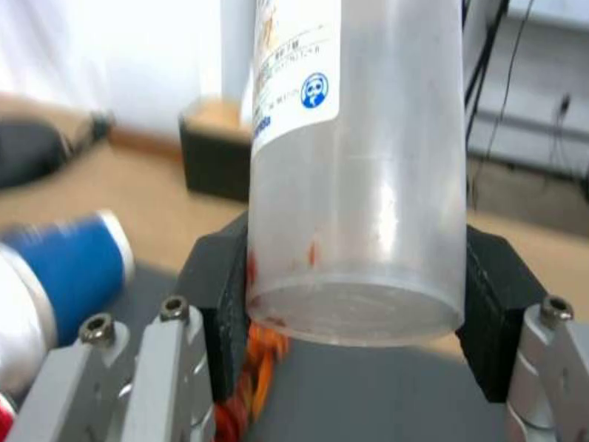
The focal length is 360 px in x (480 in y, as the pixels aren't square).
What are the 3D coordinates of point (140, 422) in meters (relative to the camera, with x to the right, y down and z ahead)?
(-0.026, 0.025, 0.062)

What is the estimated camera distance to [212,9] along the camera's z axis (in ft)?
1.680

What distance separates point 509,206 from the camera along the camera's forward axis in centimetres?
193.9

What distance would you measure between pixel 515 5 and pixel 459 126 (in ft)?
7.468

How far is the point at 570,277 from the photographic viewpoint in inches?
16.86

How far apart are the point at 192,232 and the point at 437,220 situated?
15.00 inches

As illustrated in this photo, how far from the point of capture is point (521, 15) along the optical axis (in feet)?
6.315

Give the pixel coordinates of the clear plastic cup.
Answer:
[359, 143]

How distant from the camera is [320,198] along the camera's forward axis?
0.274 ft

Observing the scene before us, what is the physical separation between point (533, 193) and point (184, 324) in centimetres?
246.1

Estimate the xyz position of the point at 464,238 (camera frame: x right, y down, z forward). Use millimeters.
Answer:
(46, 4, 93)

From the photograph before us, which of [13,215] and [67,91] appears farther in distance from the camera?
[67,91]

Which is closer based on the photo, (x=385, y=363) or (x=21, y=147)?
(x=385, y=363)

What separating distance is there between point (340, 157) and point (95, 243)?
0.322 metres

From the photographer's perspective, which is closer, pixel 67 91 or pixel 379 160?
pixel 379 160

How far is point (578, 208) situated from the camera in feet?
6.546

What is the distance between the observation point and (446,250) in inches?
3.36

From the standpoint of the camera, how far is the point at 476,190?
2.012 m
